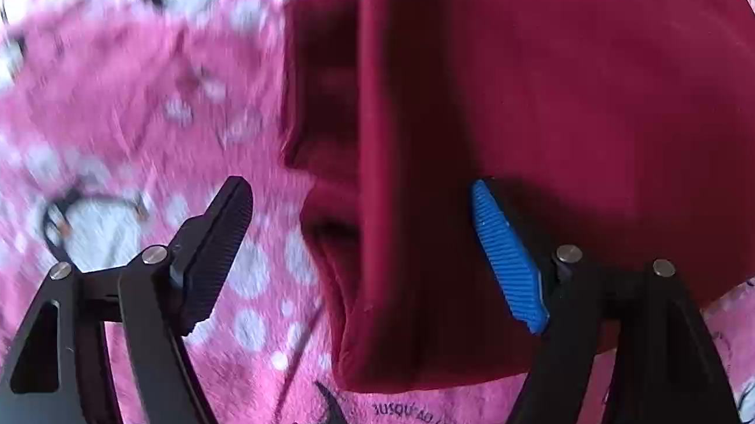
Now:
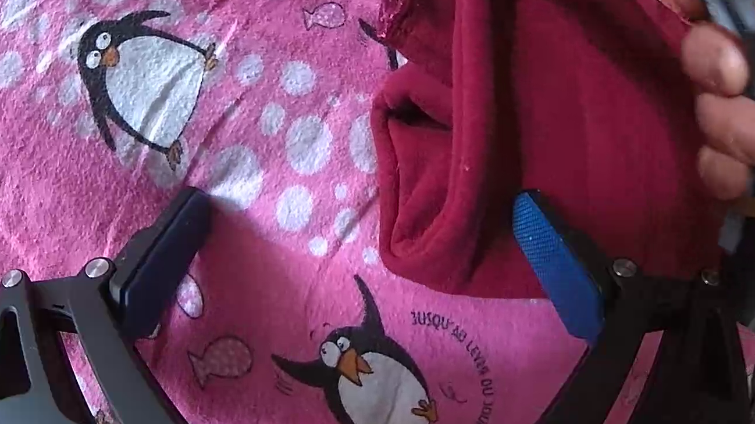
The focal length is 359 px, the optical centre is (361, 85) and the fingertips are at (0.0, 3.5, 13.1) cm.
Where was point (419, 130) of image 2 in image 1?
[348, 243]
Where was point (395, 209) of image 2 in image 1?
[342, 318]
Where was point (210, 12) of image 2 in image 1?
[129, 162]
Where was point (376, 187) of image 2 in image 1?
[321, 297]
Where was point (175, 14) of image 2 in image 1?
[101, 175]
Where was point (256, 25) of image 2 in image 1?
[172, 162]
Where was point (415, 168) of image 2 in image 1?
[352, 278]
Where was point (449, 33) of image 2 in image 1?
[350, 141]
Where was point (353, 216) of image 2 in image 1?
[303, 329]
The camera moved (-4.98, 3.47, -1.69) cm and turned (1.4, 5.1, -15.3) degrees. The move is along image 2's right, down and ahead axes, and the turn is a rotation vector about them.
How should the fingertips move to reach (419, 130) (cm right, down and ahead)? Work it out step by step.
In image 1: (348, 243)
Lens distortion: small
With the camera's turn undone = (348, 243) rotated by (-1.4, -5.1, 15.3) degrees = (272, 242)
Parallax in x = 272 − 419 = -147 px
Pixels from centre = 272 − 361 = -89 px
Depth = (focal length × move right − pixels from centre × move ahead) ÷ parallax = (359 × (-4.98) − (-89) × (-1.69)) ÷ (-147) = (-1787.82 − 150.41) ÷ (-147) = -1938.23 ÷ (-147) = 13.2 cm
Right of the camera = (x − centre x) × depth ÷ focal length = (419 − 361) × 13.2 ÷ 359 = 2.1 cm
Down from the camera = (y − centre y) × depth ÷ focal length = (130 − 85) × 13.2 ÷ 359 = 1.7 cm
Offset = (right, down, depth) − fingertips = (2.1, 1.7, 13.2) − (0.0, 3.5, 13.1) = (2.1, -1.8, 0.1) cm
Would closing now pinch that exact spot? maybe
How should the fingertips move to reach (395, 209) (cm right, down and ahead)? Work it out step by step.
In image 1: (342, 318)
Lens distortion: too large to triangulate
Depth by eye ≈ 11.8 cm
Right of the camera ≈ 1.2 cm
Down from the camera ≈ 4.3 cm
Offset = (right, down, depth) − fingertips = (1.2, 4.3, 11.8) − (0.0, 3.5, 13.1) = (1.2, 0.8, -1.3) cm
Would closing now pinch that exact spot? yes
